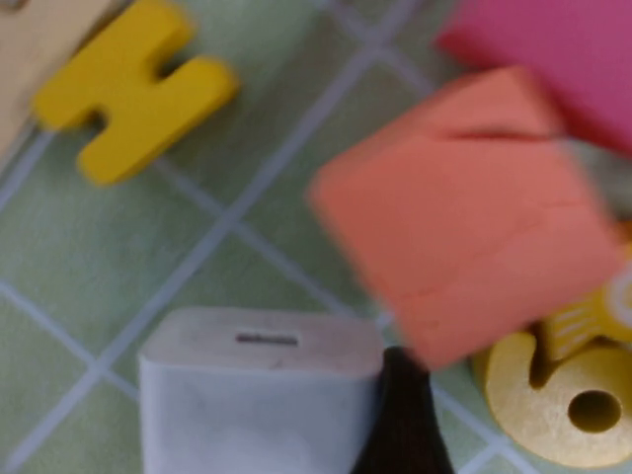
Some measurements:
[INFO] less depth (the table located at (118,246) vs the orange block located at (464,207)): the orange block
